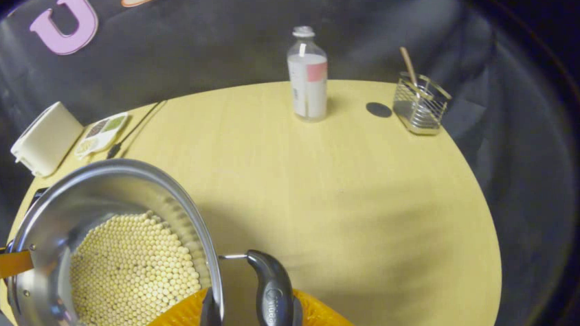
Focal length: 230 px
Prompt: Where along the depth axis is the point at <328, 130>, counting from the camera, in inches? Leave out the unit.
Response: 15.7

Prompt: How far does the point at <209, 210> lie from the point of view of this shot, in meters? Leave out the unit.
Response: 0.288

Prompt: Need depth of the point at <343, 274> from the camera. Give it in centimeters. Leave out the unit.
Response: 22.3

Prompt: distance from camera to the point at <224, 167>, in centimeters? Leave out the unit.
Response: 34.2

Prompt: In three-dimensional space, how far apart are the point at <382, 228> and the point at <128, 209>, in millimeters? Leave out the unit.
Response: 318

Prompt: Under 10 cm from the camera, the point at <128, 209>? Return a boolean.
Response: False

